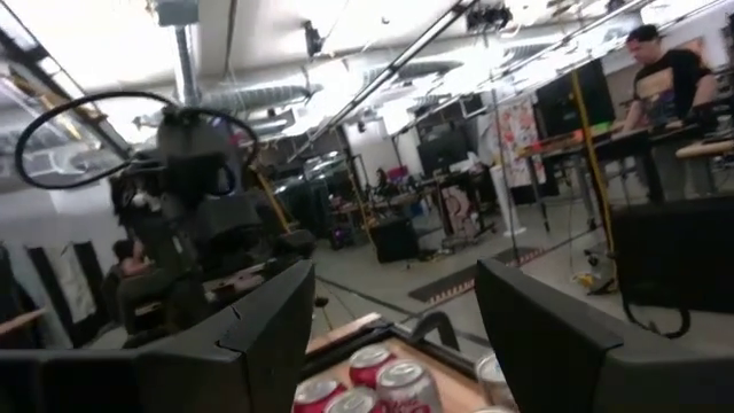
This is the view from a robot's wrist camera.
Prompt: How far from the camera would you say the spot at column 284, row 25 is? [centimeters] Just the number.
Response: 356.9

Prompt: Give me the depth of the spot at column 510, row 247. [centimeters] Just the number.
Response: 399.8

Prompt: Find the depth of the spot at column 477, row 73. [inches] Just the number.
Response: 203.5

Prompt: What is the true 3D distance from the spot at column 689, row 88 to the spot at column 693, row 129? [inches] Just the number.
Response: 13.8

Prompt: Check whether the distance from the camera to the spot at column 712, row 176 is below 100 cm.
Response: no

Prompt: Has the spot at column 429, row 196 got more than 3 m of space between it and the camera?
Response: yes

